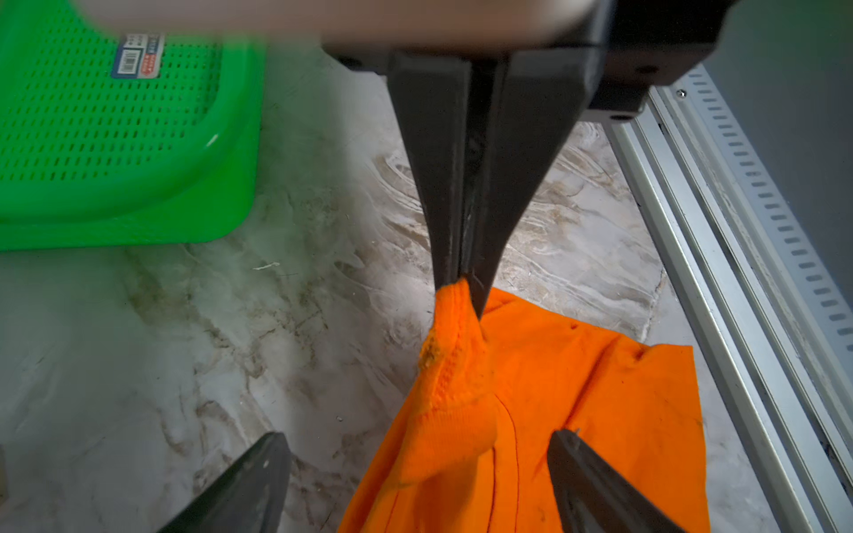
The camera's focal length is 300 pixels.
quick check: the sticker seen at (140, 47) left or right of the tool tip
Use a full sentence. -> The sticker seen at (140, 47) lies to the gripper's left.
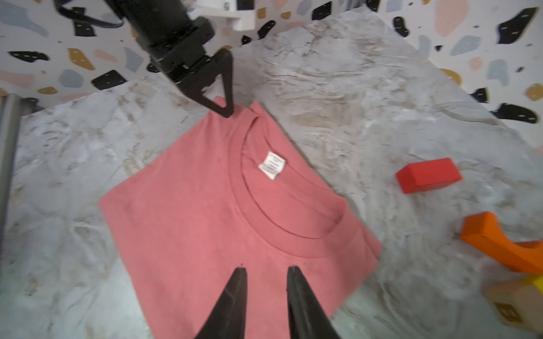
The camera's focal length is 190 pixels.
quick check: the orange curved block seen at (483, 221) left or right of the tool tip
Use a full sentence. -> The orange curved block seen at (483, 221) lies to the gripper's right.
